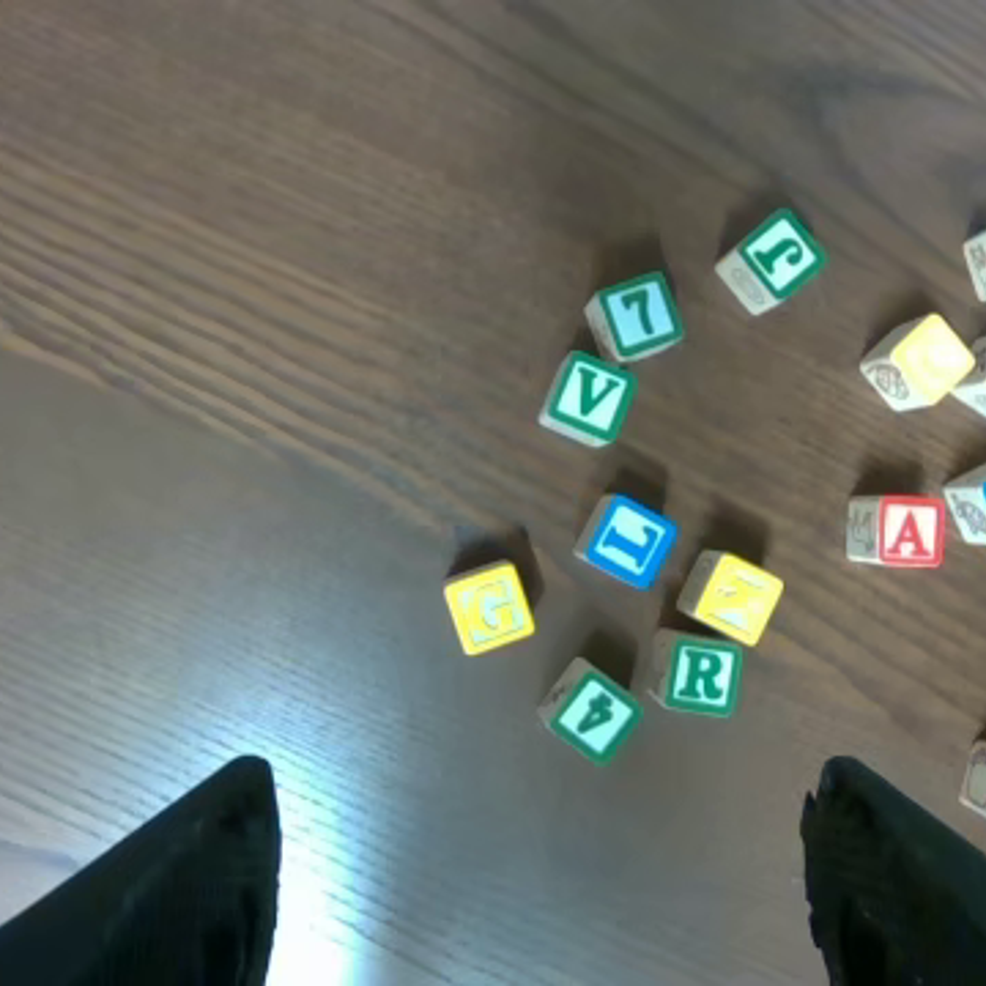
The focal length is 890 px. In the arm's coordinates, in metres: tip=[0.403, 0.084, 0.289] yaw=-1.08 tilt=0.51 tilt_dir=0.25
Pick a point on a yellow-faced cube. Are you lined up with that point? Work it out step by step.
Yellow-faced cube: pixel (483, 592)
Going straight down, the gripper lands at: (443, 605)
Gap right in the picture ≈ 0.016 m
Gap up in the picture ≈ 0.005 m
Picture right, in the arm's axes = (cos(yaw), sin(yaw)) = (cos(-1.08), sin(-1.08)) = (0.471, -0.882)
Picture up, in the arm's axes = (-sin(yaw), cos(yaw)) = (0.882, 0.471)
Move = gap right * picture right + gap up * picture up = 0.016 * (0.471, -0.882) + 0.005 * (0.882, 0.471) = (0.012, -0.012) m
Goal = tip + move = (0.403, 0.084) + (0.012, -0.012) = (0.415, 0.072) m
Length of the move = sqrt(0.012^2 + (-0.012)^2) = 0.017 m
Lined up (within 0.02 m)? 0.017 < 0.02, so yes
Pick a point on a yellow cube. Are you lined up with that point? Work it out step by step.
Yellow cube: pixel (732, 590)
Going straight down, the gripper lands at: (443, 605)
Gap right in the picture ≈ 0.121 m
Gap up in the picture ≈ 0.007 m
Picture right, in the arm's axes = (cos(yaw), sin(yaw)) = (cos(-1.08), sin(-1.08)) = (0.471, -0.882)
Picture up, in the arm's axes = (-sin(yaw), cos(yaw)) = (0.882, 0.471)
Move = gap right * picture right + gap up * picture up = 0.121 * (0.471, -0.882) + 0.007 * (0.882, 0.471) = (0.063, -0.103) m
Goal = tip + move = (0.403, 0.084) + (0.063, -0.103) = (0.466, -0.019) m
Length of the move = sqrt(0.063^2 + (-0.103)^2) = 0.121 m
Lined up (within 0.02 m)? 0.121 >= 0.02, so no
